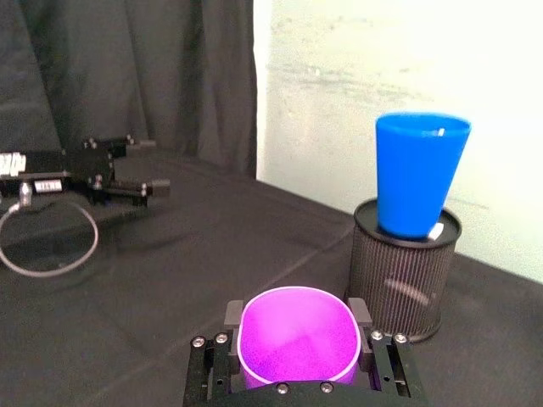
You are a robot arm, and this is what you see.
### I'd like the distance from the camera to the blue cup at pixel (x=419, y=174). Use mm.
Depth: 221 millimetres.

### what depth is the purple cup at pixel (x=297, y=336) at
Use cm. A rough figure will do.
Depth: 17 centimetres.

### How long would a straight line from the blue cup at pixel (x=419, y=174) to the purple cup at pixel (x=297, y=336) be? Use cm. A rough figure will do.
13 centimetres

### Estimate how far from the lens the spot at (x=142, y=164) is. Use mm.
Its depth is about 727 millimetres.

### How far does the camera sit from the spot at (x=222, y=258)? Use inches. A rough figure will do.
The depth is 16 inches.

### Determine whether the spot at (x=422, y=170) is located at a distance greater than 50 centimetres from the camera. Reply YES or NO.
NO

